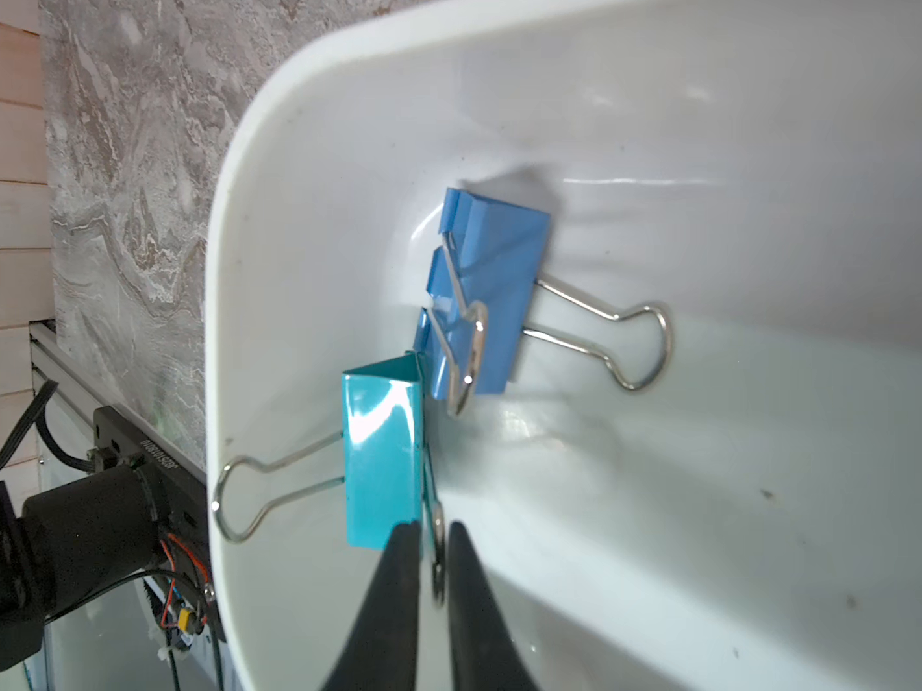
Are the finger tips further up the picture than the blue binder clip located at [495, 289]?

No.

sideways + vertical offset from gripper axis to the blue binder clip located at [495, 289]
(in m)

Right 0.015 m, up 0.040 m.

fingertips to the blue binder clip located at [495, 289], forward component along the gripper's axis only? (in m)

0.037 m.

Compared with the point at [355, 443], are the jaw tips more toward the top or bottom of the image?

Bottom.

